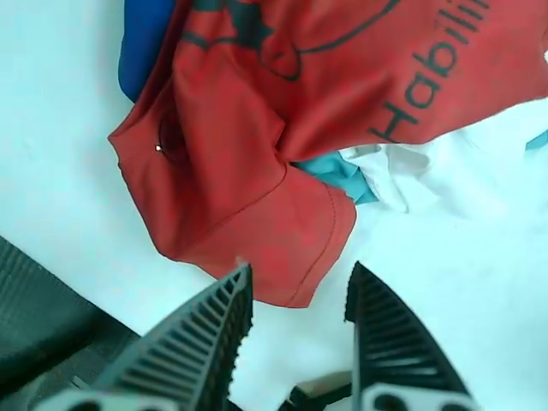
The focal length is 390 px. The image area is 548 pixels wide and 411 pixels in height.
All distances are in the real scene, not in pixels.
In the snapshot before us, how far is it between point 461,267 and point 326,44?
0.168m

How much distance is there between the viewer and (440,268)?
25.4cm

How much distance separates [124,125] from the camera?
0.211 m

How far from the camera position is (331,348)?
0.884 feet

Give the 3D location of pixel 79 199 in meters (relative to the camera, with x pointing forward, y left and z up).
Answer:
(0.292, 0.147, 0.005)

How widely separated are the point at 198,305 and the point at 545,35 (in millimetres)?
206

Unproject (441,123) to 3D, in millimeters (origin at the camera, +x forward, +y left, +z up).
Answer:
(169, -73, 36)

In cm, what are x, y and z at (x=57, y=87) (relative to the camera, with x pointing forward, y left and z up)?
(28.8, 16.1, 8.8)

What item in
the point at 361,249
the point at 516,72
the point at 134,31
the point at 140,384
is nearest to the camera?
the point at 140,384

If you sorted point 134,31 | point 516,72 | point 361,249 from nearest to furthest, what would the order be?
point 516,72 → point 134,31 → point 361,249

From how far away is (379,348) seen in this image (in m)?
0.090

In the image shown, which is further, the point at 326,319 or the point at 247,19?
the point at 326,319

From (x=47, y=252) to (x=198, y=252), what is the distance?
0.167 metres

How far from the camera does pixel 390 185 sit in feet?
0.763

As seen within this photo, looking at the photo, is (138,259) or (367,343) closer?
(367,343)

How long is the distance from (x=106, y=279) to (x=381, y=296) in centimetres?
24.5

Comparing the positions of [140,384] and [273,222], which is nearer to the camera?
[140,384]

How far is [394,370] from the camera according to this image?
0.273 ft

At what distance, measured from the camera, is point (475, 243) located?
0.818 feet

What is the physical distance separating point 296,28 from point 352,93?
0.039m

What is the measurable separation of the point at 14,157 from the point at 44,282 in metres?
0.895

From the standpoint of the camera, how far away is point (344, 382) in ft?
0.885

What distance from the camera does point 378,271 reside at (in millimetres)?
261
